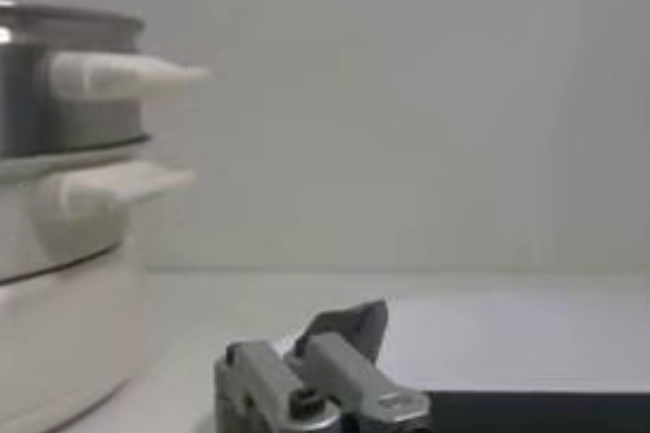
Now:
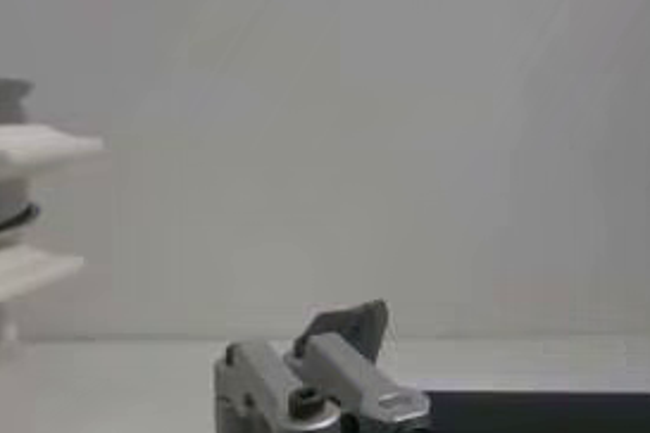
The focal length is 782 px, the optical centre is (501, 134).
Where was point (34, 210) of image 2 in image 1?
[147, 134]
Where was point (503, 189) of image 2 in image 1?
[557, 133]
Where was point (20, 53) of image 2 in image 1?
[117, 10]
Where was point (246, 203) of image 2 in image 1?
[320, 146]
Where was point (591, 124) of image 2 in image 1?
[640, 72]
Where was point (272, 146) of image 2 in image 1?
[343, 93]
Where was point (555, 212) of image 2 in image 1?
[606, 155]
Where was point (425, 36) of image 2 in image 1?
out of view
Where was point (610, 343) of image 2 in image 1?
out of view
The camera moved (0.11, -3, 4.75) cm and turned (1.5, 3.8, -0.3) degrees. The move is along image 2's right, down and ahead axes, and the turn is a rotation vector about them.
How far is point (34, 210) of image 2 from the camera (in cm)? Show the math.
Match in image 1: (147, 134)
Lens distortion: small
Without the rotation = (147, 134) rotated by (-1.5, -3.8, 0.3) degrees = (82, 153)
Shift in y = 153 - 210 = -57 px
Pixels from centre = 153 - 134 = 19 px
Depth = (focal length * move down - pixels from centre * move ahead) / shift = (782 * (-3) - 19 * 4.75) / (-57) = (-2346 - 90.25) / (-57) = -2436.25 / (-57) = 42.7 cm
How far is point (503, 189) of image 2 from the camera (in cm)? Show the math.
Match in image 1: (557, 133)
Lens distortion: small
Without the rotation = (557, 133) rotated by (-1.5, -3.8, 0.3) degrees = (505, 154)
Shift in y = 154 - 189 = -35 px
Pixels from centre = 154 - 134 = 20 px
Depth = (focal length * move down - pixels from centre * move ahead) / shift = (782 * (-3) - 20 * 4.75) / (-35) = (-2346 - 95) / (-35) = -2441 / (-35) = 69.7 cm
